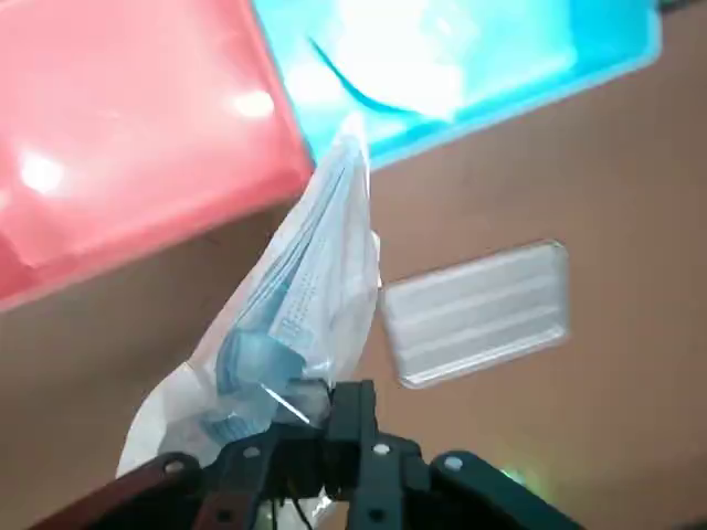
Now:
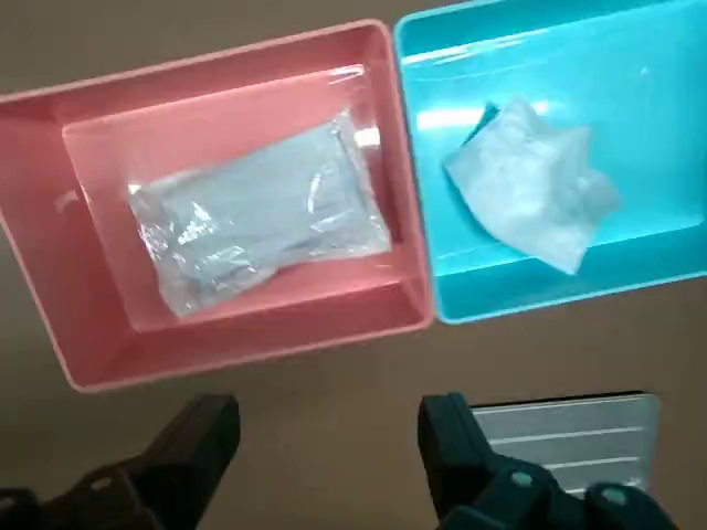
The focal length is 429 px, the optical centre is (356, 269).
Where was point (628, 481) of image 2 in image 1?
[552, 334]
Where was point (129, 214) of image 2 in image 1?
out of view
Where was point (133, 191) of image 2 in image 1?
out of view
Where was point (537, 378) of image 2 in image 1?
[448, 244]
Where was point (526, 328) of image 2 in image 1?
[428, 195]
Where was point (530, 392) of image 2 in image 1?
[445, 259]
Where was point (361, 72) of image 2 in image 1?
out of view
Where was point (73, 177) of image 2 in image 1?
out of view
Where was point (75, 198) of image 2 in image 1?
out of view
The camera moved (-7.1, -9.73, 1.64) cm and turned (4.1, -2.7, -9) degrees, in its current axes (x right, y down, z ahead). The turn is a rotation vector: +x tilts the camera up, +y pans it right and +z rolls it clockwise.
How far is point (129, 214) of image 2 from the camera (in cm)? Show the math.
Match in image 1: out of view, so can't triangulate
Estimated depth ≈ 40.8 cm
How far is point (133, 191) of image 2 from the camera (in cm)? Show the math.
Match in image 1: out of view, so can't triangulate
Estimated depth ≈ 40.3 cm
